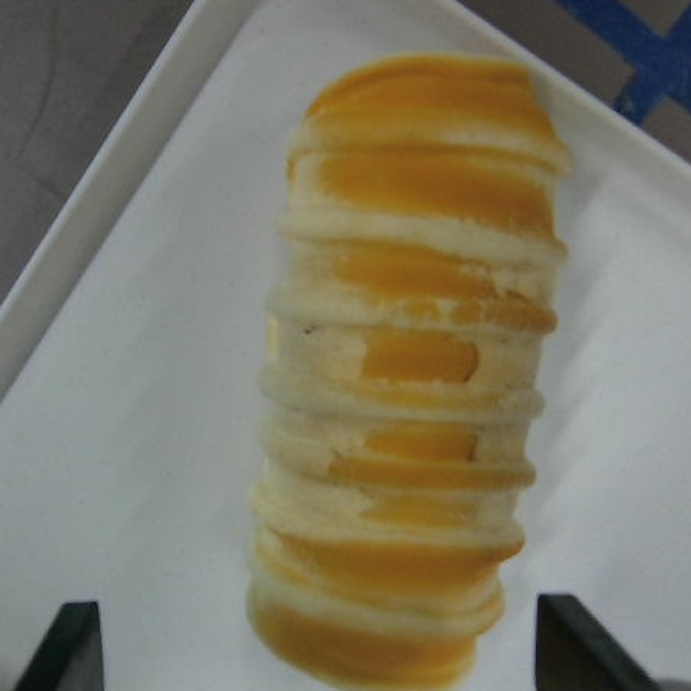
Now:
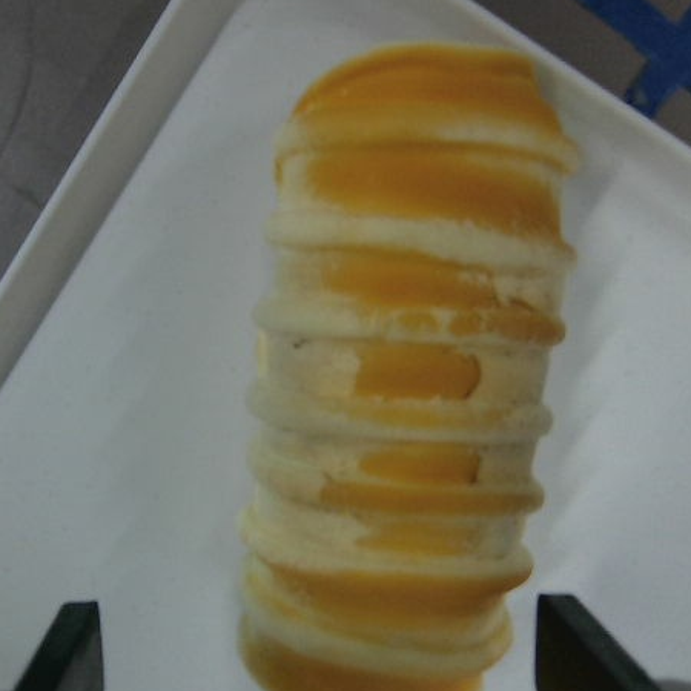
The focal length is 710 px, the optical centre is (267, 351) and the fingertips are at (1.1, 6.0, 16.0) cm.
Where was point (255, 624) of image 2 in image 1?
[265, 590]
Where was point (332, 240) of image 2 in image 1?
[342, 234]
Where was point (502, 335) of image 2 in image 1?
[499, 324]
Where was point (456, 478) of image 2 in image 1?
[455, 455]
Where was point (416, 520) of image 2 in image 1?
[417, 494]
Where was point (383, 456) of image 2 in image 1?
[387, 435]
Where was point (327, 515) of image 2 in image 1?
[335, 488]
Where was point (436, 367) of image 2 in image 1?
[438, 353]
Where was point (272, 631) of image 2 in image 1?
[281, 597]
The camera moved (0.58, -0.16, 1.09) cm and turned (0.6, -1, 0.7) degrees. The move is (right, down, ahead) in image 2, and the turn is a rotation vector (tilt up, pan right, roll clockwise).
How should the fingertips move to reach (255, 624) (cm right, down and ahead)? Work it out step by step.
Same point in image 1: (265, 590)
Lens distortion: small
Without the rotation = (265, 590) rotated by (-0.6, 1, -0.7) degrees = (280, 598)
Disparity in y = 598 − 624 = -26 px
Pixels from centre = 598 − 351 = 247 px
Depth = (focal length × move down − pixels from centre × move ahead) ÷ disparity = (710 × (-0.16) − 247 × 1.09) ÷ (-26) = (-113.6 − 269.23) ÷ (-26) = -382.83 ÷ (-26) = 14.7 cm
Right of the camera = (x − centre x) × depth ÷ focal length = (255 − 267) × 14.7 ÷ 710 = -0.2 cm
Down from the camera = (y − centre y) × depth ÷ focal length = (624 − 351) × 14.7 ÷ 710 = 5.7 cm
Offset = (right, down, depth) − fingertips = (-0.2, 5.7, 14.7) − (1.1, 6.0, 16.0) = (-1.3, -0.3, -1.3) cm
Would the fingertips close on that exact spot? yes
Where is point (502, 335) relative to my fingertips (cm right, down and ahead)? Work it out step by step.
Same point in image 1: (499, 324)
Lens distortion: small
Without the rotation = (499, 324) rotated by (-0.6, 1, -0.7) degrees = (512, 328)
Disparity in x = 512 − 502 = 10 px
Pixels from centre = 512 − 267 = 245 px
Depth = (focal length × move right − pixels from centre × move ahead) ÷ disparity = (710 × 0.58 − 245 × 1.09) ÷ 10 = (411.8 − 267.05) ÷ 10 = 144.75 ÷ 10 = 14.5 cm
Right of the camera = (x − centre x) × depth ÷ focal length = (502 − 267) × 14.5 ÷ 710 = 4.8 cm
Down from the camera = (y − centre y) × depth ÷ focal length = (335 − 351) × 14.5 ÷ 710 = -0.3 cm
Offset = (right, down, depth) − fingertips = (4.8, -0.3, 14.5) − (1.1, 6.0, 16.0) = (3.7, -6.3, -1.5) cm
Would the fingertips close on that exact spot? no
